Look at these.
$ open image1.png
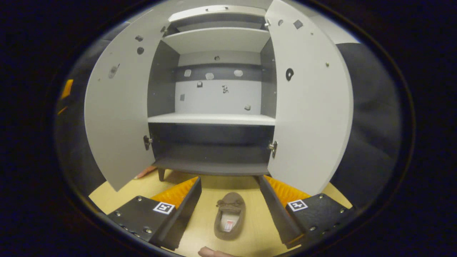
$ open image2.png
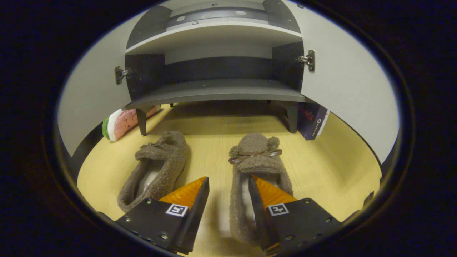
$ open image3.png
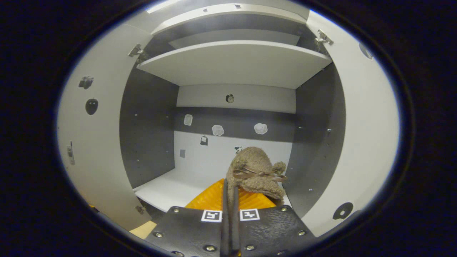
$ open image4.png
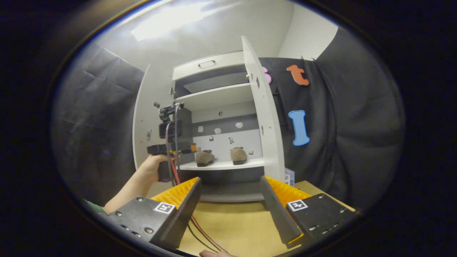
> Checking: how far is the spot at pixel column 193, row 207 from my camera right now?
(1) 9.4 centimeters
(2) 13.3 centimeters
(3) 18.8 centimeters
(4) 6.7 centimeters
(1)
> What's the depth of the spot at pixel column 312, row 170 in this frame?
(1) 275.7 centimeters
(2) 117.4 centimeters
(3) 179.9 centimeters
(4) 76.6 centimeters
(4)
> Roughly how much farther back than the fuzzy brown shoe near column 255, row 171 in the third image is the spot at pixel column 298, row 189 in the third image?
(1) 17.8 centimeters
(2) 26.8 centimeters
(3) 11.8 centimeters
(3)
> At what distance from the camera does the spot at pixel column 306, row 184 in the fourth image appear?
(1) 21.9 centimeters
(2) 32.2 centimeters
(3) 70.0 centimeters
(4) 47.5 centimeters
(3)
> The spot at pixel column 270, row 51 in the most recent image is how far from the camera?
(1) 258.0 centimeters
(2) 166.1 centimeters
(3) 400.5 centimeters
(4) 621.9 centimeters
(2)
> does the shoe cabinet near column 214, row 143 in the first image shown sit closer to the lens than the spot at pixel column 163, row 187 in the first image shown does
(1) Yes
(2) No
(2)
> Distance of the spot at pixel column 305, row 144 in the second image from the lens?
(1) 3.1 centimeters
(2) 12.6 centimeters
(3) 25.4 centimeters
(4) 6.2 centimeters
(3)
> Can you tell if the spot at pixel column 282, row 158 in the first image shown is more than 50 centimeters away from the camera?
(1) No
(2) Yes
(1)
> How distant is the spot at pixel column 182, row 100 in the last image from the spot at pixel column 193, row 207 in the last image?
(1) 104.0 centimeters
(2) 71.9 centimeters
(2)
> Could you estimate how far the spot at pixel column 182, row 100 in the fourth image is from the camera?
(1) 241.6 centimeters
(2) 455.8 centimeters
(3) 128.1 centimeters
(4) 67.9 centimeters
(4)
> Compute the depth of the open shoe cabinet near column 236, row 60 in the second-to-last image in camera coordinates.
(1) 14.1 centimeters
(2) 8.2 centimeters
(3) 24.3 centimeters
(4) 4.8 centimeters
(3)
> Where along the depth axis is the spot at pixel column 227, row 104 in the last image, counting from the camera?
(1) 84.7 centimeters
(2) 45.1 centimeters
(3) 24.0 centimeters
(1)
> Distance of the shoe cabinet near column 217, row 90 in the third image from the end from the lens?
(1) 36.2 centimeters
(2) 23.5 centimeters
(2)
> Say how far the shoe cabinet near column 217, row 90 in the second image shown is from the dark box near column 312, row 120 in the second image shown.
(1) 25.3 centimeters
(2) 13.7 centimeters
(1)
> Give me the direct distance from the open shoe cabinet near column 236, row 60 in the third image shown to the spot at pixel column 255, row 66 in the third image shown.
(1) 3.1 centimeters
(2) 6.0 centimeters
(2)
